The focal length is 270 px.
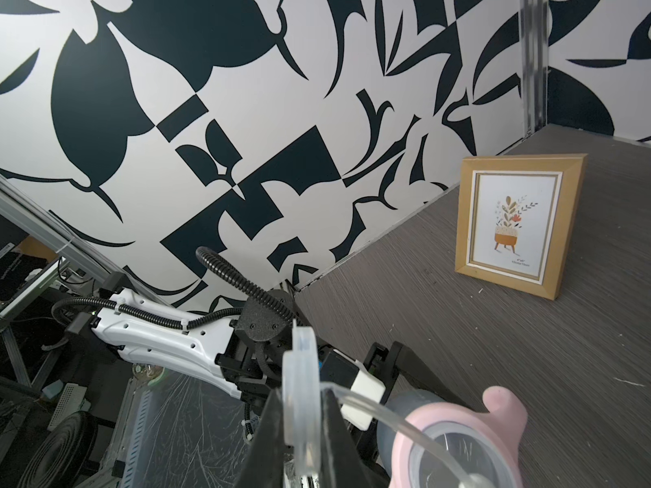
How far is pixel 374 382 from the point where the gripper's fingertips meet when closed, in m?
0.113

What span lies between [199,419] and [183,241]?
0.379m

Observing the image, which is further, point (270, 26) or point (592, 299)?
point (270, 26)

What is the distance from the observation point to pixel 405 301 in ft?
1.813

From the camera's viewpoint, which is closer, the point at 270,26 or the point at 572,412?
the point at 572,412

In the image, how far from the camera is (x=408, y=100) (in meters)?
0.609

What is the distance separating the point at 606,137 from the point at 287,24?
2.123 ft

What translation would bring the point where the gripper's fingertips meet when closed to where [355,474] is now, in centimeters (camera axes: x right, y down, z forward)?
(1.3, -0.4, -3.4)

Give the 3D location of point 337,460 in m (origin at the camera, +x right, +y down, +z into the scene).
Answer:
(0.002, 0.047, 0.064)

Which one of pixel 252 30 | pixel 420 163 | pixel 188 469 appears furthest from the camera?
pixel 420 163

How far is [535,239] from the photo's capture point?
424 millimetres

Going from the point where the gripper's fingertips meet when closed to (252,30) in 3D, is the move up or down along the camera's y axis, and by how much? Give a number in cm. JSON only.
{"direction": "up", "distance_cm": 39.2}

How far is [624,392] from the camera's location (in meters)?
0.345

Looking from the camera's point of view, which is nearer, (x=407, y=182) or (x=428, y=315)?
(x=428, y=315)

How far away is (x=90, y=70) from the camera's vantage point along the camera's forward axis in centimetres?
41.7

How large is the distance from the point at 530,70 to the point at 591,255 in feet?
1.351

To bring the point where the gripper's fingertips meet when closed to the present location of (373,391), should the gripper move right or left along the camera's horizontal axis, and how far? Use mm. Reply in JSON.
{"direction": "right", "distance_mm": 39}

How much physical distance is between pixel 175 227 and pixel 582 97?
0.890 meters

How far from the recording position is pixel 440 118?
65.4cm

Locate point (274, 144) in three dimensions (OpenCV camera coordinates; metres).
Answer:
(-0.110, -0.196, 0.569)

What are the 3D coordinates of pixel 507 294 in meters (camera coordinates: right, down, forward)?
(0.297, 0.077, 0.473)

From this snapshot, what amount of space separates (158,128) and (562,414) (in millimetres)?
730

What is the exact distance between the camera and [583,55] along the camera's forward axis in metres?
0.559

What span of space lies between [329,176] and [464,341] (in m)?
0.410

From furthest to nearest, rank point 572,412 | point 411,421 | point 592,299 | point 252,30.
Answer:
point 252,30 > point 592,299 > point 572,412 > point 411,421

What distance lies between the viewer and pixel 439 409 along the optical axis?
168mm

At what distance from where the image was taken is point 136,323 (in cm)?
34.4
